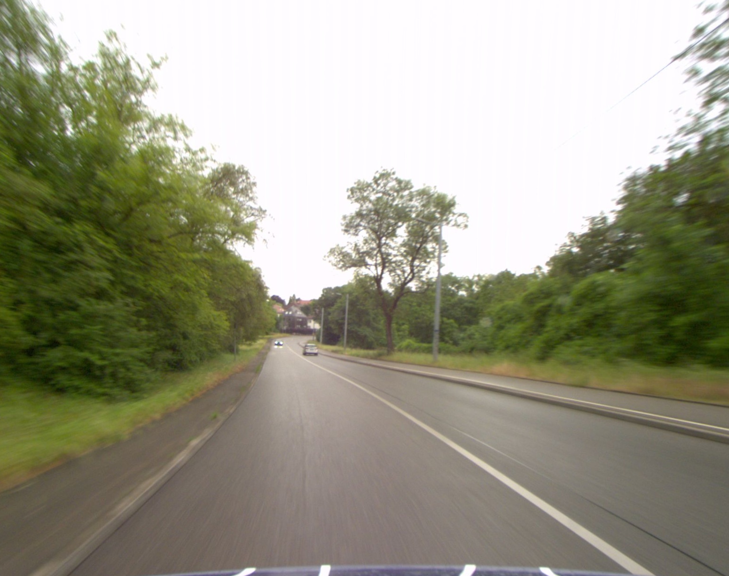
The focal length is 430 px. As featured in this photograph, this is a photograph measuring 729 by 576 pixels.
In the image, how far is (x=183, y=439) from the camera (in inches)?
272

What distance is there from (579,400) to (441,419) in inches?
156

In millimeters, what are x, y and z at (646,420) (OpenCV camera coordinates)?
(5038, 2412, 7913)

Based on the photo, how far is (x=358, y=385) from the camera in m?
16.3

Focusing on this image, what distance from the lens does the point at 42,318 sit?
29.6ft

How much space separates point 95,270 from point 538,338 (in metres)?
19.9

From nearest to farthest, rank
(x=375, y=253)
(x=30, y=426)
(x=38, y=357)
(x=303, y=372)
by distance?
(x=30, y=426), (x=38, y=357), (x=303, y=372), (x=375, y=253)

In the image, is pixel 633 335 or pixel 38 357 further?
pixel 633 335

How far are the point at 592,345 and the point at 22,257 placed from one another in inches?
742

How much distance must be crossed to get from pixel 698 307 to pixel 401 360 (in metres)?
20.6

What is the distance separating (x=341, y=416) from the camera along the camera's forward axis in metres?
9.59

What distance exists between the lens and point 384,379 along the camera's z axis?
17.9 m

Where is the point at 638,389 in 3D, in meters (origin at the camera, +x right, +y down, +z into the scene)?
(7.10, 2.72, 11.62)

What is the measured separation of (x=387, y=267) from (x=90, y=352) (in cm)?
3125

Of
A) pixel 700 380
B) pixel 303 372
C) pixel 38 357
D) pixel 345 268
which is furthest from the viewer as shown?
pixel 345 268

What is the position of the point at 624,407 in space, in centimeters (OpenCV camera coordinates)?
(566, 265, 964)

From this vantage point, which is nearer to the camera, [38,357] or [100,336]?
[38,357]

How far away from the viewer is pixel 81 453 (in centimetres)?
541

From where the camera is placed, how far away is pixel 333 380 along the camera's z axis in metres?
18.7

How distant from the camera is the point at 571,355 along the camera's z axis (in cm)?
1713

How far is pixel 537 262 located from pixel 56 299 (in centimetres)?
5918

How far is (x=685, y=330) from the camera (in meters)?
13.3
